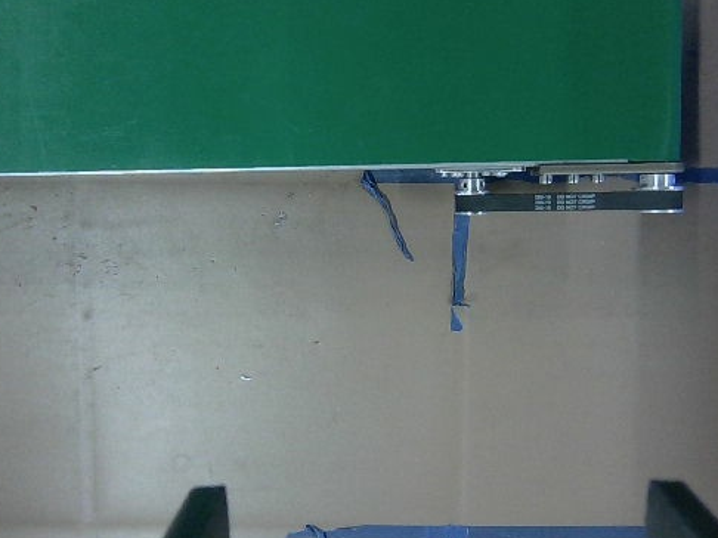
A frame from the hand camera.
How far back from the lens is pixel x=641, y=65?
Around 36.2 cm
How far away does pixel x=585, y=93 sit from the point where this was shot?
Around 36.5 cm
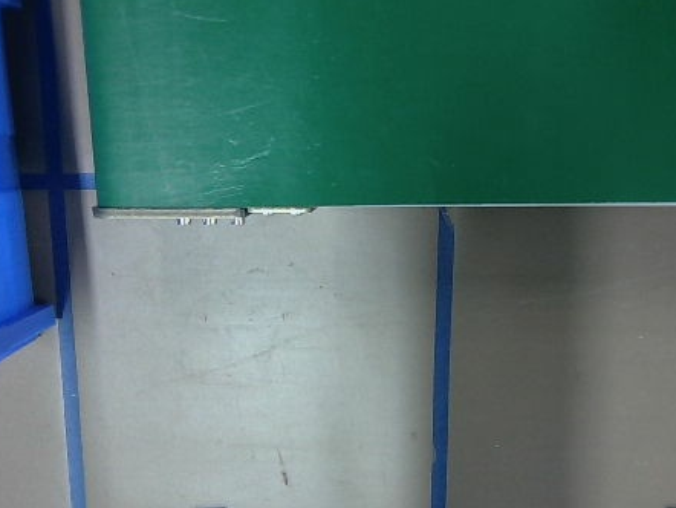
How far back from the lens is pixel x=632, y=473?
Around 44.9 cm
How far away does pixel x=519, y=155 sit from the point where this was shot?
Around 35.3 cm
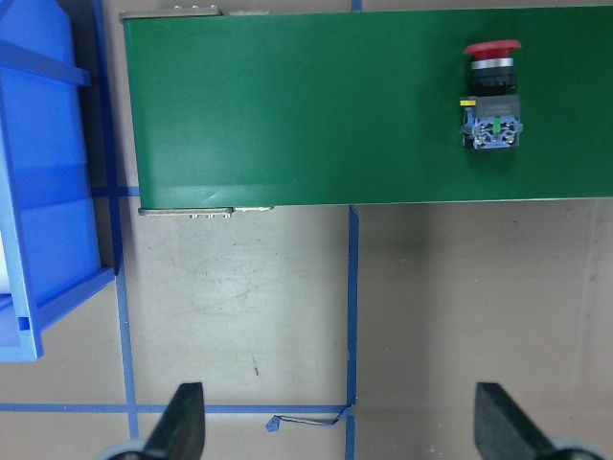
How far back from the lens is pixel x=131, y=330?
Around 46.7 cm
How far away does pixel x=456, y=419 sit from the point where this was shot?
Around 48.3 cm
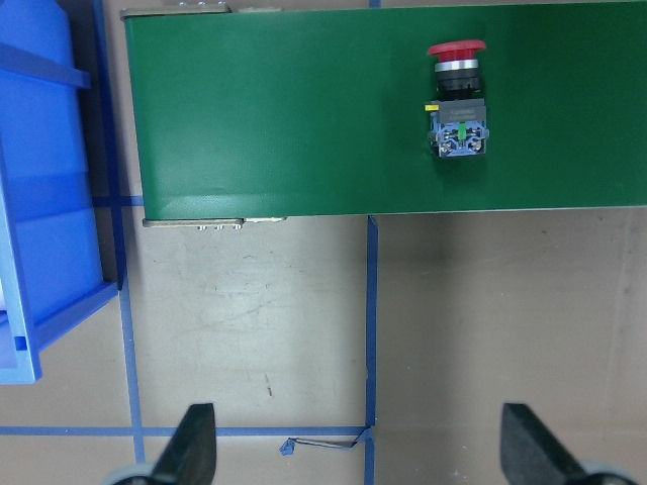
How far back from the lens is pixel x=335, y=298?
Around 45.2 cm
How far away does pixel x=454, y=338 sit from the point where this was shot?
Around 45.9 cm
